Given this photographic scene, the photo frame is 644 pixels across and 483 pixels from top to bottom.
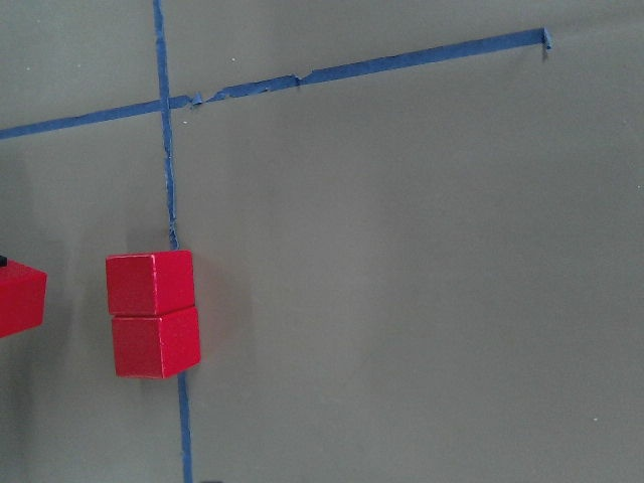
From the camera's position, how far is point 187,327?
1.291 feet

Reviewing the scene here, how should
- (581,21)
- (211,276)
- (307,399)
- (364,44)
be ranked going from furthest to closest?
(211,276) > (307,399) > (364,44) > (581,21)

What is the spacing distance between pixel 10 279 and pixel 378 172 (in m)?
0.307

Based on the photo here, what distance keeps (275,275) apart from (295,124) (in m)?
0.124

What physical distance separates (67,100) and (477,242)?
0.402 m

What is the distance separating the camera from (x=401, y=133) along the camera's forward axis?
0.348m

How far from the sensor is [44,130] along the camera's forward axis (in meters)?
0.463

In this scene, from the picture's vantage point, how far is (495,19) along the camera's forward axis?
0.324 metres

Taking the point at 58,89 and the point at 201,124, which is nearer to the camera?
the point at 201,124

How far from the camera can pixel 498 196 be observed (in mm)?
327

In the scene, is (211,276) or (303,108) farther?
(211,276)

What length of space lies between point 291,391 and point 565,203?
25.2 centimetres

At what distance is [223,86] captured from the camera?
39.5cm

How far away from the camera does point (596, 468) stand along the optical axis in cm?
31.2

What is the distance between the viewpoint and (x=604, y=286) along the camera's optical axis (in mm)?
308

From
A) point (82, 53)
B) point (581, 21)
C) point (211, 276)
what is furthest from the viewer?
point (82, 53)

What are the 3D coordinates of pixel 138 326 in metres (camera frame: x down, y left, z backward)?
(0.069, 0.146, -0.368)

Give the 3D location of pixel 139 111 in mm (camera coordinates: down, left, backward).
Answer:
(-118, 168, -424)

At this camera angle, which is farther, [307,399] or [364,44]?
[307,399]

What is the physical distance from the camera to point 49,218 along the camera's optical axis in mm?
465

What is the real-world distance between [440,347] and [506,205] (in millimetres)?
113

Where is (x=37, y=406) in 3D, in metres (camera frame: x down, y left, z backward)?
(0.172, 0.295, -0.479)

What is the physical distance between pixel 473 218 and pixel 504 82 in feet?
0.319
